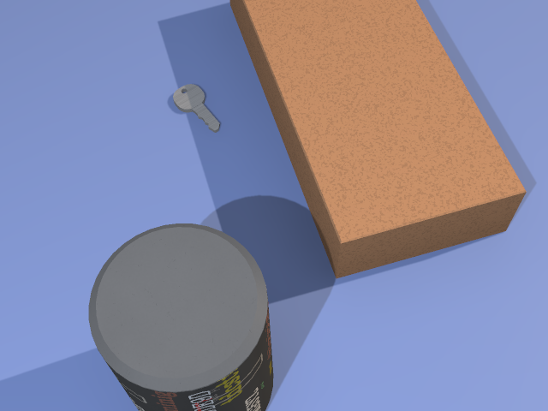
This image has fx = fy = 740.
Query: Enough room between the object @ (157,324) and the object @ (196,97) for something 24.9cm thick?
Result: No
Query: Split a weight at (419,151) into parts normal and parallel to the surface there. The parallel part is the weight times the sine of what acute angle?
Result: About 0 degrees
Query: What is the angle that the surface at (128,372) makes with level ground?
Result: About 46 degrees
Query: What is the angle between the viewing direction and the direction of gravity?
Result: About 30 degrees
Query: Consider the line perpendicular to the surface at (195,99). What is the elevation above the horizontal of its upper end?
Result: About 89 degrees
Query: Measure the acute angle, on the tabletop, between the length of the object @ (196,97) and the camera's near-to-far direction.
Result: About 34 degrees
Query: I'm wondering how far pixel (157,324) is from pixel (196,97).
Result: About 22.6cm
